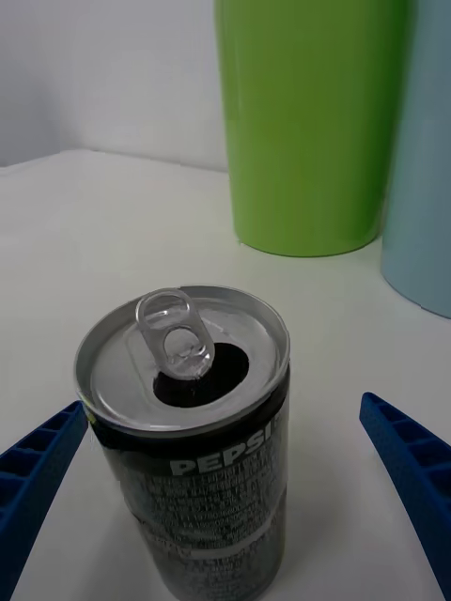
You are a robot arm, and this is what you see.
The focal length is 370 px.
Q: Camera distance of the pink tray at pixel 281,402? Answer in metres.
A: I can't find the pink tray in this picture.
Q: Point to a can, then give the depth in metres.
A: 187,423, 0.072 metres
